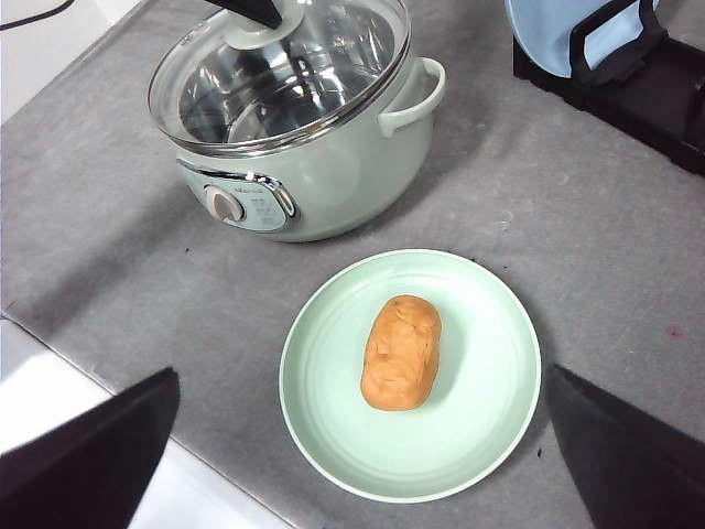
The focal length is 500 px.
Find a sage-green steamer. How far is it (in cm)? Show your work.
Position in the image: (332, 187)
Edge pixels: (186, 182), (411, 41)
Apparent span = √((411 − 186)² + (182 − 41)²) = 266 px
Physical span ≈ 22.5 cm
Distance = focal length × physical span / apparent span = 500 × 22.5 / 266 = 42.3 cm
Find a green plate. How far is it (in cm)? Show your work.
Position in the image: (332, 423)
Edge pixels: (279, 376), (541, 376)
Apparent span = 541 − 279 = 262 px
Physical span ≈ 19.6 cm
Distance = focal length × physical span / apparent span = 500 × 19.6 / 262 = 37.4 cm
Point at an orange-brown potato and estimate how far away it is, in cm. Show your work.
Position in the image: (402, 351)
Edge pixels: (394, 411), (410, 295)
Apparent span = √((410 − 394)² + (411 − 295)²) = 117 px
Physical span ≈ 8.6 cm
Distance = focal length × physical span / apparent span = 500 × 8.6 / 117 = 36.8 cm
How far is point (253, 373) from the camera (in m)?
0.431
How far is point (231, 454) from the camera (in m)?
0.397
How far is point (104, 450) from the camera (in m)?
0.090
